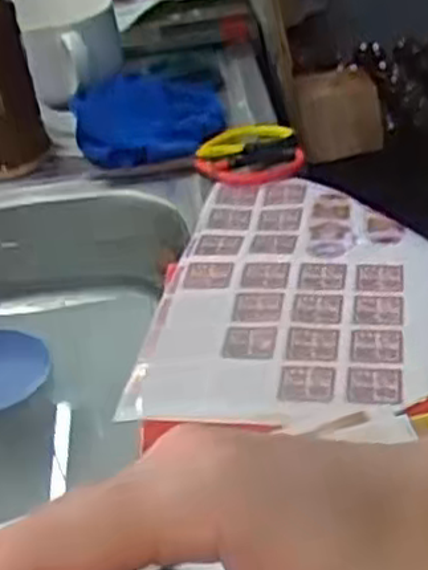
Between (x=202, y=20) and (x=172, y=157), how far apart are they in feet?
1.464

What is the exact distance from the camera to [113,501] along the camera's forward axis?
7.17 inches

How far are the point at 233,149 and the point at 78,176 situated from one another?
15.2cm

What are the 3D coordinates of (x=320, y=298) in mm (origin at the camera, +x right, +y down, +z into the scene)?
(78, 10, 624)

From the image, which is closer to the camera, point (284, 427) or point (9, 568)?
point (9, 568)

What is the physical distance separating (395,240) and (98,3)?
1.707 feet

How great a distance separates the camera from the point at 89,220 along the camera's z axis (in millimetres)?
859

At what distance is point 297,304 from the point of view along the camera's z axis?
623 mm

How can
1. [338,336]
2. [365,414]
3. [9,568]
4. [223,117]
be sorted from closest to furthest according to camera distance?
[9,568] → [365,414] → [338,336] → [223,117]

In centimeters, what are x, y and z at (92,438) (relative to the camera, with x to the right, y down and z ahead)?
(-21.8, 27.3, 151.5)

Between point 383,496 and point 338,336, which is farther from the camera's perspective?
point 338,336

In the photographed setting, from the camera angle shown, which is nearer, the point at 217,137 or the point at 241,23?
the point at 217,137

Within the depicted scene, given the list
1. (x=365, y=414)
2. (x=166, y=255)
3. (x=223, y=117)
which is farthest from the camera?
(x=223, y=117)

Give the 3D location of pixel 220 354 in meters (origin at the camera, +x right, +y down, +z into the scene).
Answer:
(0.005, 0.048, 0.582)

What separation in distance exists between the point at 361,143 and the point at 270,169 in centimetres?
39.8

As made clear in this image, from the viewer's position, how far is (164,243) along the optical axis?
0.847 m

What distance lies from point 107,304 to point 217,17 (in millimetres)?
561

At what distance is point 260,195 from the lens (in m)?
0.794

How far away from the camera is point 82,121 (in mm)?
915

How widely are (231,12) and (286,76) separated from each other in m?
0.187

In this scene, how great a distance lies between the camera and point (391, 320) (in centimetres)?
59.8

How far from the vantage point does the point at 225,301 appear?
640 mm

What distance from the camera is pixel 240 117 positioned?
3.257 feet
